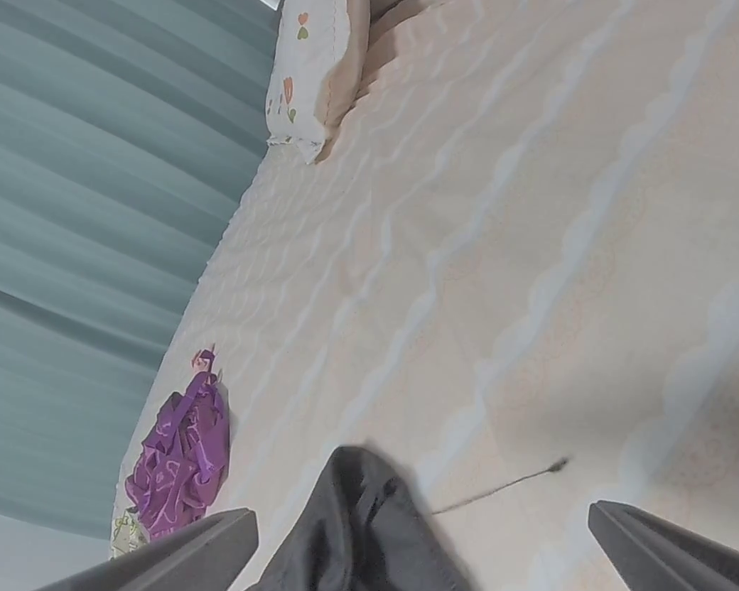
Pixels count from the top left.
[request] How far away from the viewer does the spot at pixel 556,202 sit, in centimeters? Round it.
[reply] 17
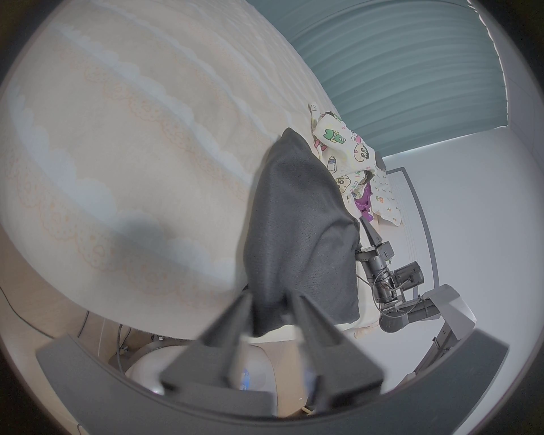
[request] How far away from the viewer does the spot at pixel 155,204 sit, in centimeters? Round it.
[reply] 7
